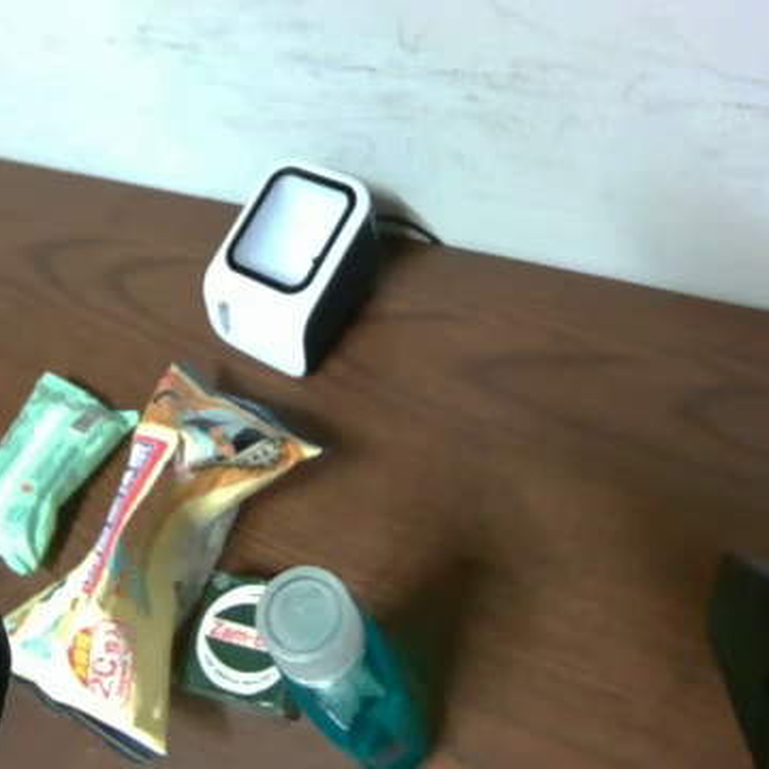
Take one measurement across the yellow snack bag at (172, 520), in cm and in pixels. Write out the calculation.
Actual span ≈ 18.4 cm
Opposite edges: (70, 715), (236, 399)
Span in pixels = √((236 - 70)² + (715 - 399)²) = 357 px
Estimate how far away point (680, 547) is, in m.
0.379
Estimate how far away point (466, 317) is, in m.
0.491
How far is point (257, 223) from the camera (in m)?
0.470
